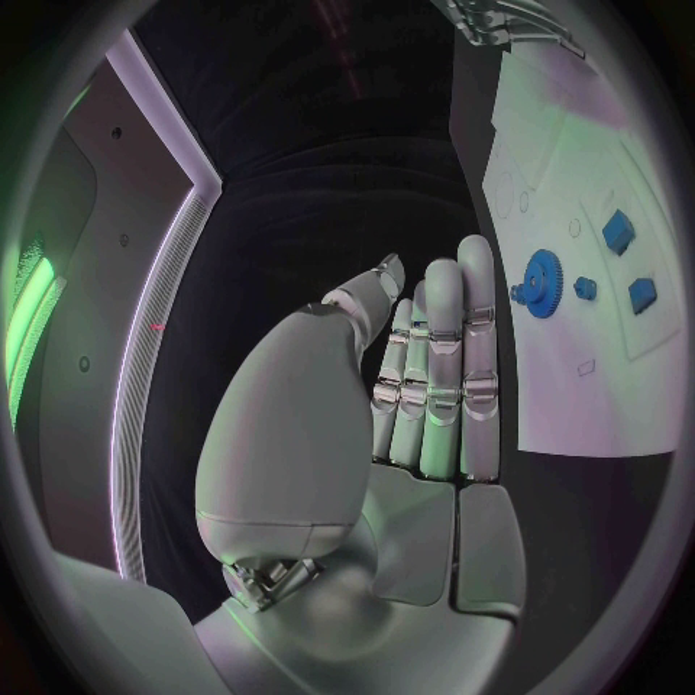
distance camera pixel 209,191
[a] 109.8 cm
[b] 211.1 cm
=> [a] 109.8 cm
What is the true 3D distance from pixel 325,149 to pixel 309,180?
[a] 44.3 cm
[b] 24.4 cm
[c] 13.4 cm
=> [b] 24.4 cm
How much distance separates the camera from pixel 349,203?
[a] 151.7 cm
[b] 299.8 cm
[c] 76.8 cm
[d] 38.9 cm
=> [c] 76.8 cm
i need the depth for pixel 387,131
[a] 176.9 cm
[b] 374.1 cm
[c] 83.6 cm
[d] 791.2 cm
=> [c] 83.6 cm
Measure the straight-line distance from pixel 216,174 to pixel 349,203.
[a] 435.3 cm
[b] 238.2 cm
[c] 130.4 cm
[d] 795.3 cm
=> [c] 130.4 cm
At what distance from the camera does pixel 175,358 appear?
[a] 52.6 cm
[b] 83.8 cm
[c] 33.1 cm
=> [b] 83.8 cm
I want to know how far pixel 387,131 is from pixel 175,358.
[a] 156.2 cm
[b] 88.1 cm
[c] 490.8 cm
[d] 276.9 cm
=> [a] 156.2 cm
